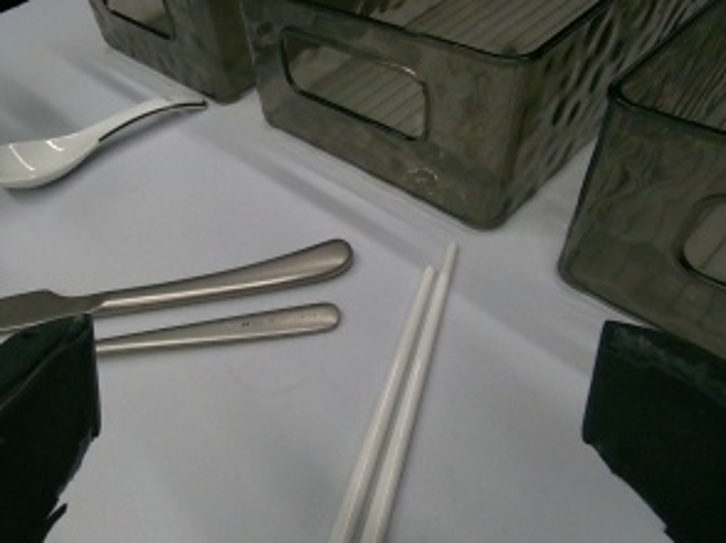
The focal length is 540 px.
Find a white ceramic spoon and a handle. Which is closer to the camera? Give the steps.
White ceramic spoon: pixel (18, 166), depth ≈ 29.6 cm
Handle: pixel (319, 262), depth ≈ 22.5 cm
Compare the depths: 22.5 < 29.6
Closer to the camera: handle
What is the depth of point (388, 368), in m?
0.193
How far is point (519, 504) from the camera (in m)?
0.157
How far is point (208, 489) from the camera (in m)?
0.176
